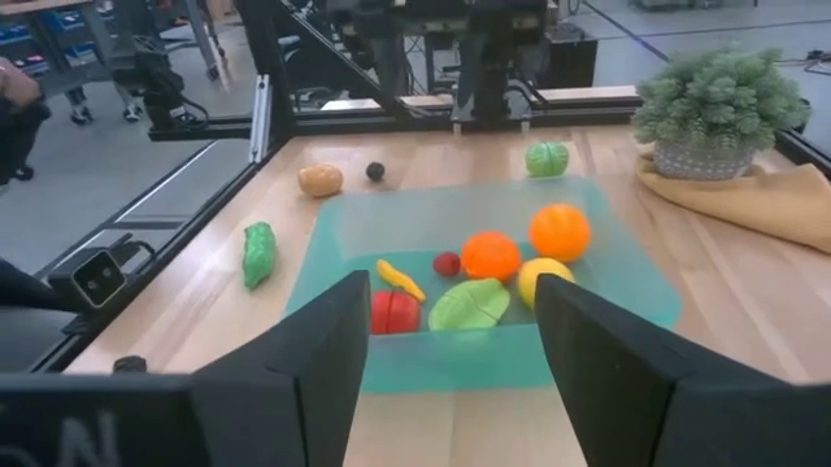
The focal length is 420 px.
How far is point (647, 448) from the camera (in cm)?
6.4
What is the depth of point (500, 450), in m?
0.26
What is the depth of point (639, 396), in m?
0.07
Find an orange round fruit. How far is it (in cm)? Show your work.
Location: (561, 228)
Endpoints: (530, 232), (590, 232)
Apparent size = 590 − 530 = 60 px
Real size ≈ 5.1 cm
Depth = focal length × real size / apparent size = 420 × 5.1 / 60 = 35.7 cm
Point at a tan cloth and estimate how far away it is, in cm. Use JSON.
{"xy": [774, 203], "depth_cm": 40.0}
